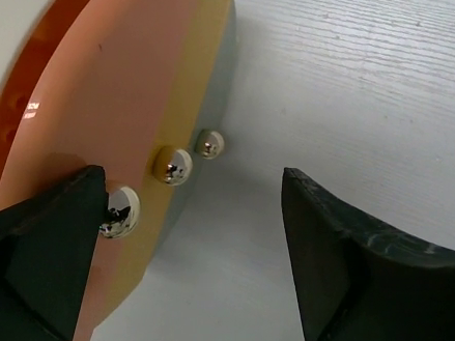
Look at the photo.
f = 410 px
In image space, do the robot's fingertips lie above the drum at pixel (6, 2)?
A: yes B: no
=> B
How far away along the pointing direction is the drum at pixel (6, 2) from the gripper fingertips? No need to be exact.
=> 3cm
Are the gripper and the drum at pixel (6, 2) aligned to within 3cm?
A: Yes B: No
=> B
